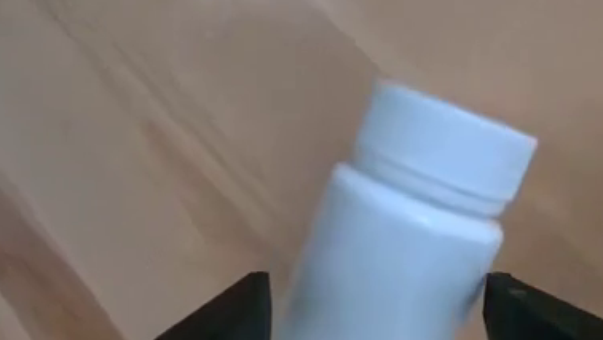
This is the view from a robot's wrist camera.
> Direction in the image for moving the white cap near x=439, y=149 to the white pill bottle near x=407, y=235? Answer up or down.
down
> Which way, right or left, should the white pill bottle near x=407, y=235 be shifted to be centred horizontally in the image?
left
